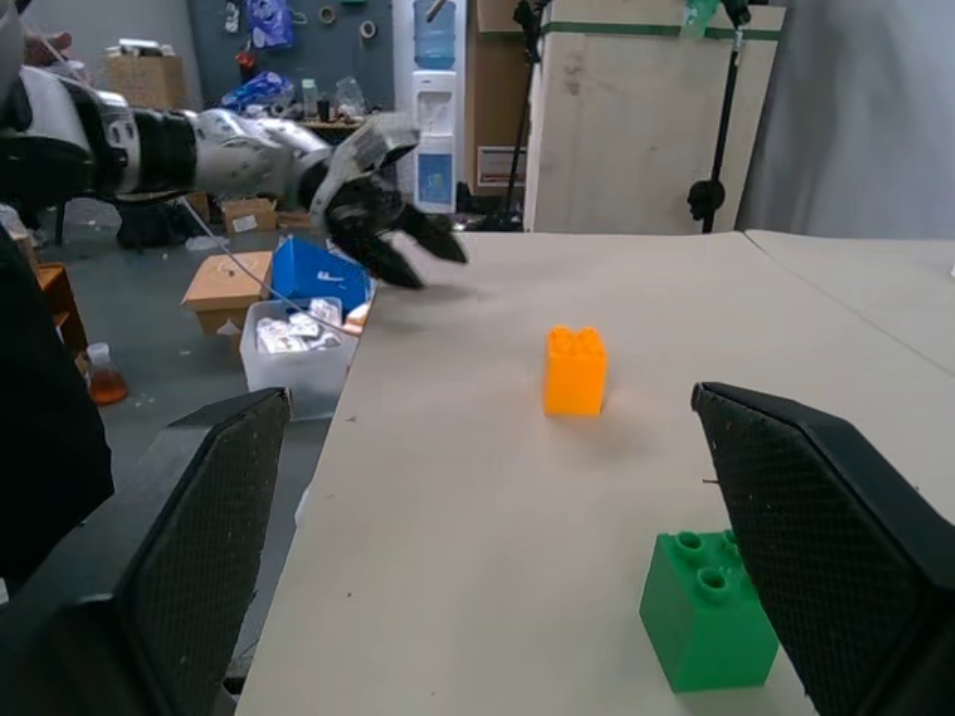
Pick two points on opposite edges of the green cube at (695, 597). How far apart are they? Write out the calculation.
Physical size ≈ 5.1 cm
Edge pixels: (669, 534), (734, 688)
Size in pixels = √((734 − 669)² + (688 − 534)²) = 167 px
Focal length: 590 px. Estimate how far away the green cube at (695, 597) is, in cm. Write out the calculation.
Distance from the camera = focal length × physical size ÷ size in pixels = 590 × 5.1 ÷ 167 = 18.0 cm
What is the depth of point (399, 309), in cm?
45.9
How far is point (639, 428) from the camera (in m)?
0.321
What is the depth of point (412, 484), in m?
0.275
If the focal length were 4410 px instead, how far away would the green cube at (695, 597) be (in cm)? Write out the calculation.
Distance from the camera = focal length × physical size ÷ size in pixels = 4410 × 5.1 ÷ 167 = 134.7 cm
